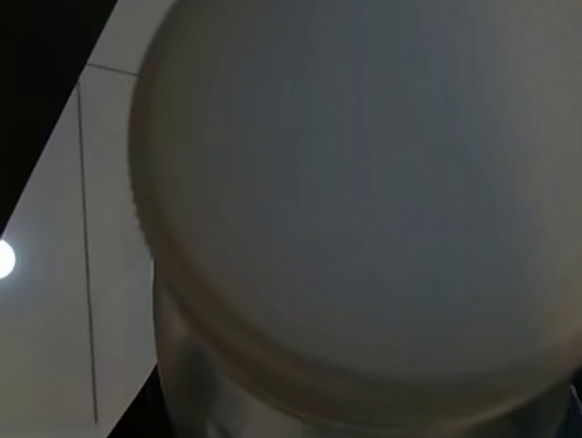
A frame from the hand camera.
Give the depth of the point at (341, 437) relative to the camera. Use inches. 2.5 in
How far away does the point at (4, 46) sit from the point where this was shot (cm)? 27.0 cm
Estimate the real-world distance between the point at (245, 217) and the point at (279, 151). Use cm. 0.7 cm
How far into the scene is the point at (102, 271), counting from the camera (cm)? 87.4 cm
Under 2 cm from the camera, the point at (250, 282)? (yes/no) no
